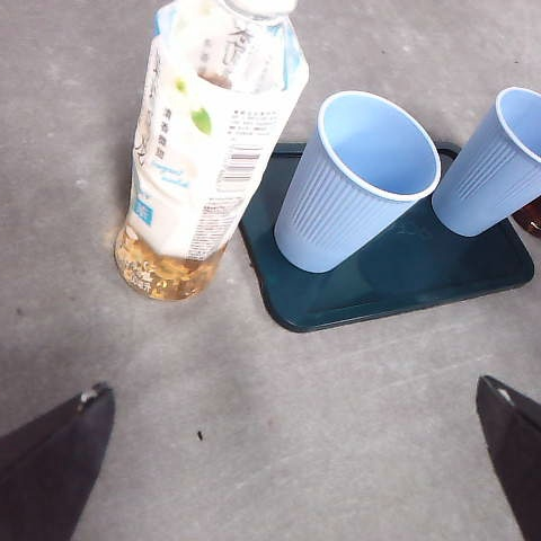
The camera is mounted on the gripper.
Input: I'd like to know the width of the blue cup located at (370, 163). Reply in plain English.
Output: To fit around the blue cup located at (370, 163), the fingers should spread 0.077 m.
